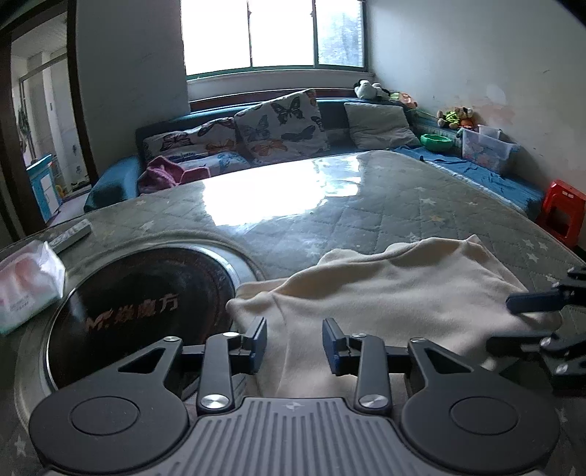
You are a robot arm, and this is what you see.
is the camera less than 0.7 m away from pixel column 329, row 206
yes

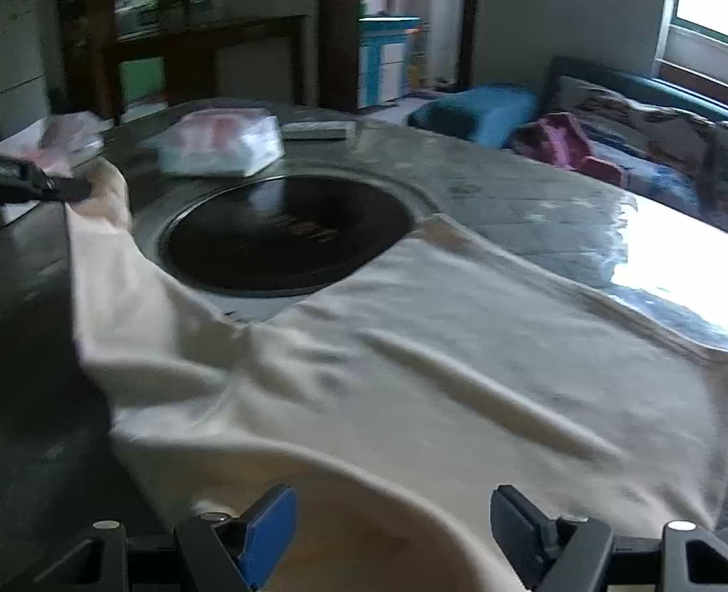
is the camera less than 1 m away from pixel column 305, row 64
no

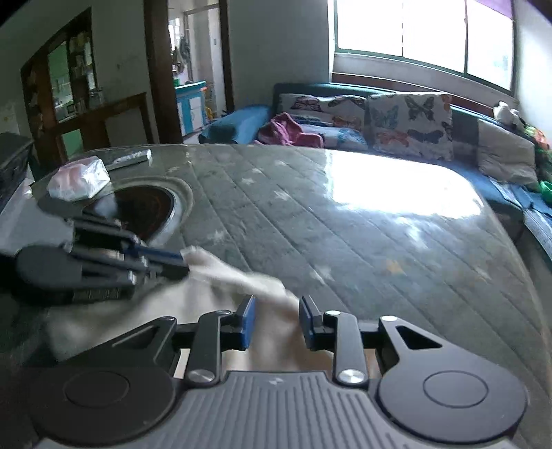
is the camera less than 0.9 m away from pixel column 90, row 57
no

